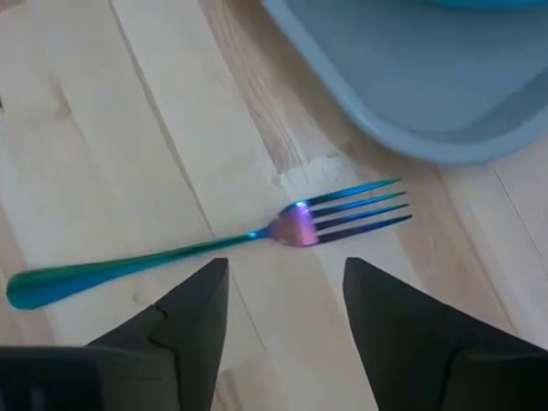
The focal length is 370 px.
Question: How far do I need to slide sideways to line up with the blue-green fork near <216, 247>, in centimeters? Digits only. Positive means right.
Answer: -2.8

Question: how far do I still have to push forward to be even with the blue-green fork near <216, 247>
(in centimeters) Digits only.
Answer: 7.5

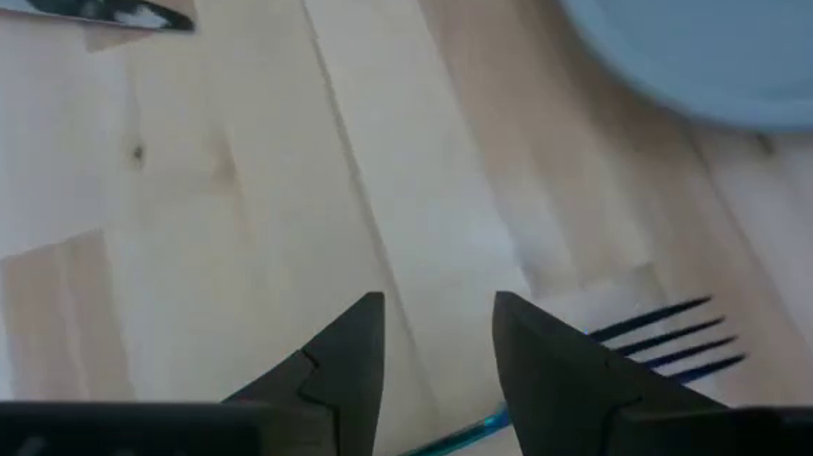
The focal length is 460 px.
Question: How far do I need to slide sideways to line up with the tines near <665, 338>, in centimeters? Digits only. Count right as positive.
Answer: +8.0

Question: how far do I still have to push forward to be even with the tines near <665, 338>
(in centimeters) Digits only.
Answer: 3.5

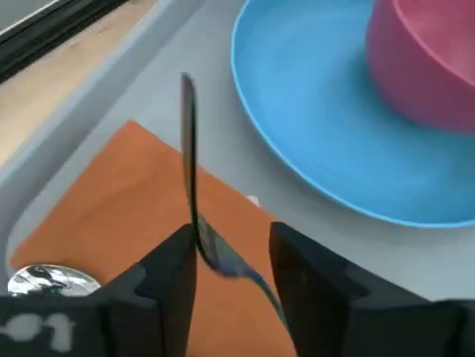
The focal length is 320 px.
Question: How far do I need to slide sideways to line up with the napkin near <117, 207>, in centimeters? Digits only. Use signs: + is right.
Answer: -7.3

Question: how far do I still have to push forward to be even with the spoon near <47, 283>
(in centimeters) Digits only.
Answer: 6.6

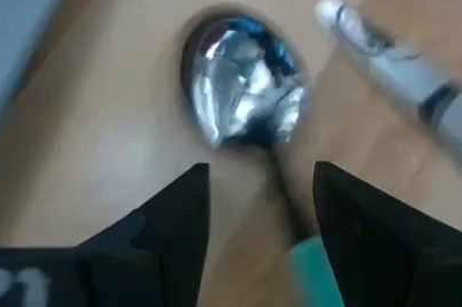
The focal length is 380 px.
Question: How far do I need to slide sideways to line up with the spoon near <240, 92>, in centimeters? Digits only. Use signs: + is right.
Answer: -0.7

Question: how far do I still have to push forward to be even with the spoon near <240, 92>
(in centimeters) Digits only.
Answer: 2.0

